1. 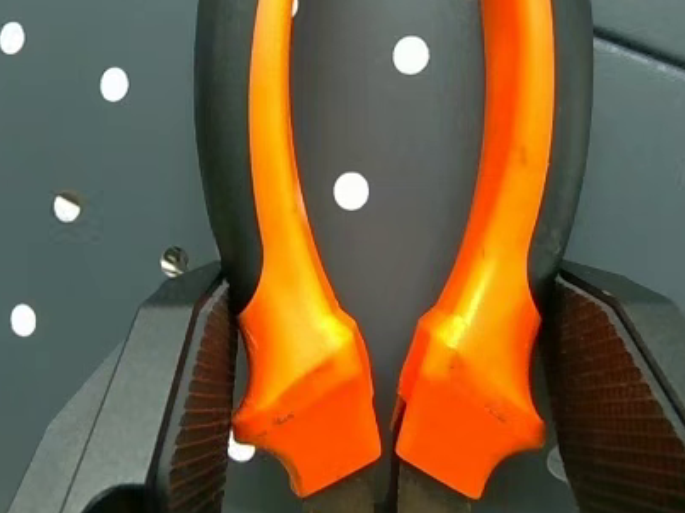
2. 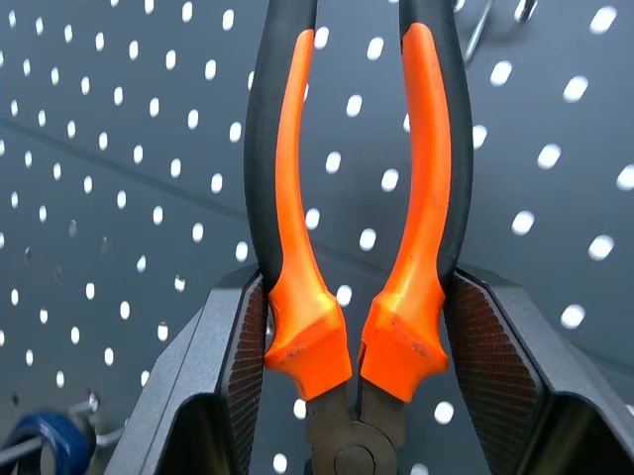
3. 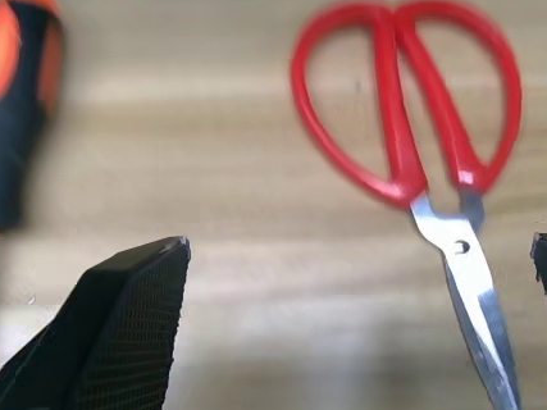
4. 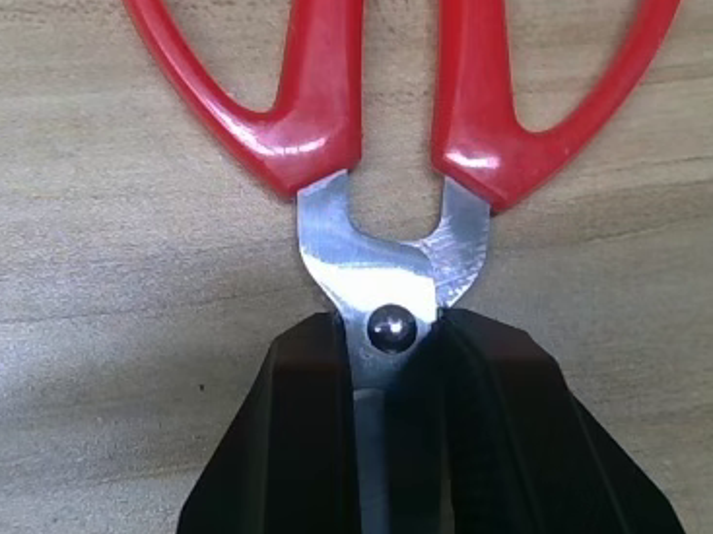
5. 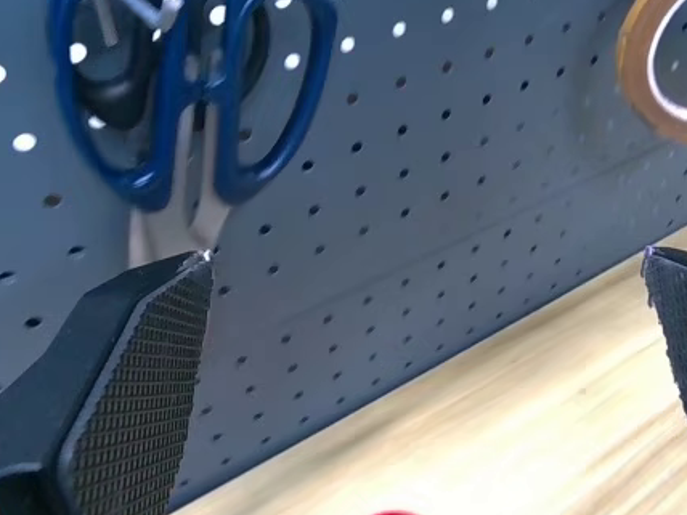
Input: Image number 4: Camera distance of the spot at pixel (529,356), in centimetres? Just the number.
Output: 8.7
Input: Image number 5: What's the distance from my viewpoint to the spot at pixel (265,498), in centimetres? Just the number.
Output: 35.4
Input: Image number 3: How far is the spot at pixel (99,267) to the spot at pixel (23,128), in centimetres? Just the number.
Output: 11.6
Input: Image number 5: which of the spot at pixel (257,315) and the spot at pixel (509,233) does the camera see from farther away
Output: spot at pixel (509,233)
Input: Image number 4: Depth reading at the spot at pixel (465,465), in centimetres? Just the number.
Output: 8.3
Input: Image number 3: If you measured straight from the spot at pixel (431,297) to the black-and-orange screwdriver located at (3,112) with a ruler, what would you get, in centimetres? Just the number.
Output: 15.6
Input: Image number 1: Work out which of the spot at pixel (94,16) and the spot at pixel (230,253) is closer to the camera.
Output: spot at pixel (230,253)
